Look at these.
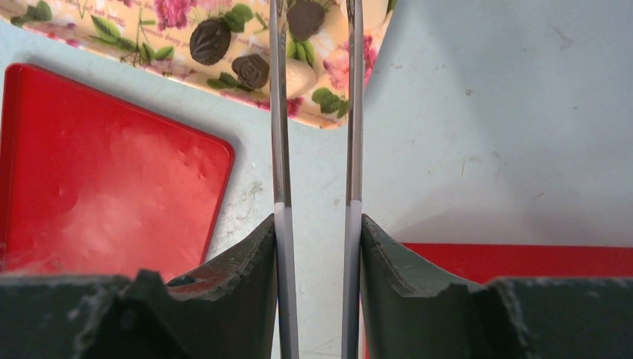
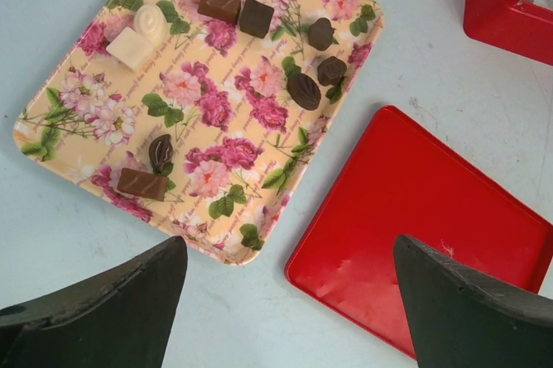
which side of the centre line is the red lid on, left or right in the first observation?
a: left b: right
a: left
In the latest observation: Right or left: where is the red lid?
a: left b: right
b: right
